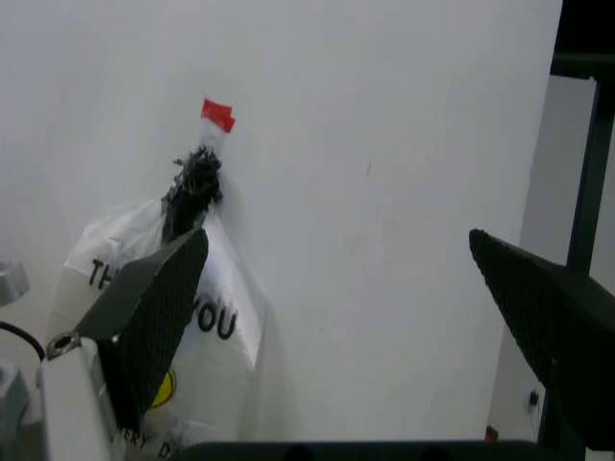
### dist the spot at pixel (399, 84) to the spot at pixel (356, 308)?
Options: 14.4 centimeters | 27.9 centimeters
27.9 centimeters

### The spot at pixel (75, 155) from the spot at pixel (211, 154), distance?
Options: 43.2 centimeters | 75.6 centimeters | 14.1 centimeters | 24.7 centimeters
24.7 centimeters

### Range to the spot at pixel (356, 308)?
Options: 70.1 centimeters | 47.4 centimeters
47.4 centimeters

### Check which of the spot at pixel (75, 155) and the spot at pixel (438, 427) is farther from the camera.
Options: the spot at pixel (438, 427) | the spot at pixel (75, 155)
the spot at pixel (75, 155)

